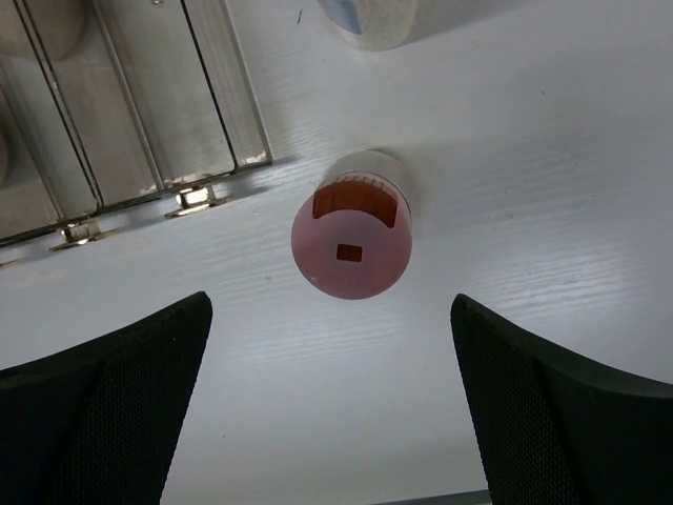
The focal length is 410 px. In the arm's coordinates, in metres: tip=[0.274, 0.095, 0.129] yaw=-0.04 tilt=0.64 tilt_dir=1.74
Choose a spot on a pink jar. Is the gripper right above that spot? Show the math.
Pink jar: pixel (350, 239)
Spot straight below the gripper: (335, 290)
Error right in the picture ≈ 0.006 m
Error up in the picture ≈ 0.020 m
Picture right, in the arm's axes = (cos(yaw), sin(yaw)) = (cos(-0.04), sin(-0.04)) = (0.999, -0.040)
Picture up, in the arm's axes = (-sin(yaw), cos(yaw)) = (0.040, 0.999)
Move = error right · picture right + error up · picture up = 0.006 · (0.999, -0.040) + 0.020 · (0.040, 0.999) = (0.007, 0.020) m
Goal = tip + move = (0.274, 0.095) + (0.007, 0.020) = (0.281, 0.115) m
Distance to move = √(0.007² + 0.020²) = 0.021 m
Lined up (within 0.02 m)? 0.021 ≥ 0.02, so no
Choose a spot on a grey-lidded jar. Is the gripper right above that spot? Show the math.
Grey-lidded jar: pixel (367, 19)
Spot straight below the gripper: (335, 290)
Error right in the picture ≈ 0.007 m
Error up in the picture ≈ 0.108 m
Picture right, in the arm's axes = (cos(yaw), sin(yaw)) = (cos(-0.04), sin(-0.04)) = (0.999, -0.040)
Picture up, in the arm's axes = (-sin(yaw), cos(yaw)) = (0.040, 0.999)
Move = error right · picture right + error up · picture up = 0.007 · (0.999, -0.040) + 0.108 · (0.040, 0.999) = (0.011, 0.108) m
Goal = tip + move = (0.274, 0.095) + (0.011, 0.108) = (0.285, 0.203) m
Distance to move = √(0.011² + 0.108²) = 0.109 m
Lined up (within 0.02 m)? 0.109 ≥ 0.02, so no
